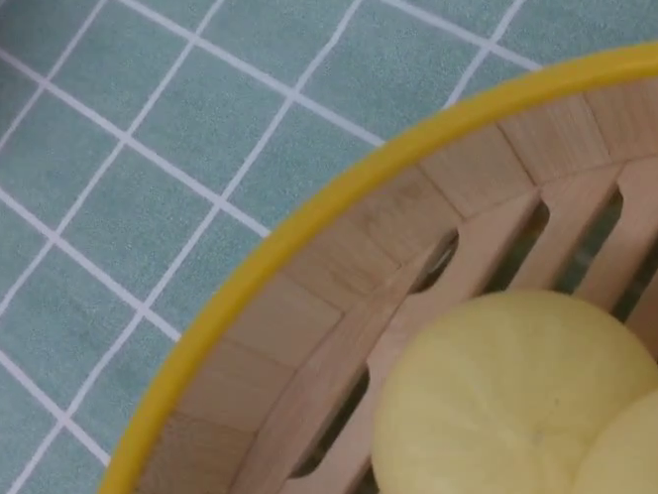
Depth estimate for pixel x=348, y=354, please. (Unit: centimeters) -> Pixel x=348, y=354 sits about 20.0 centimeters away.
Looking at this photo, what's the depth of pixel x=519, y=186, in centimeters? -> That's 19.4 centimeters.
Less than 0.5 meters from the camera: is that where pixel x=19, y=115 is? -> Yes.
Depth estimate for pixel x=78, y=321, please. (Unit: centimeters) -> Roughly 28.3 centimeters.
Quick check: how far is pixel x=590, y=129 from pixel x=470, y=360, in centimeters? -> ~5.6 centimeters
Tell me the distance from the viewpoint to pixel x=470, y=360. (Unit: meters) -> Approximately 0.155 meters.
